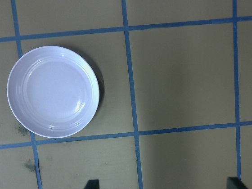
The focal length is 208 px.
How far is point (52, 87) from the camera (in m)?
0.47
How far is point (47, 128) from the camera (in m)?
0.47
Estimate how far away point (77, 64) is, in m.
0.46
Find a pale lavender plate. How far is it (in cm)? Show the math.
Pixel: (53, 92)
Edge pixels: (12, 67), (92, 117)
Span in pixels = √((92 - 12)² + (117 - 67)²) = 94 px
Actual span ≈ 20.0 cm
Depth = focal length · actual span / span in pixels = 208 · 20.0 / 94 = 44.3 cm
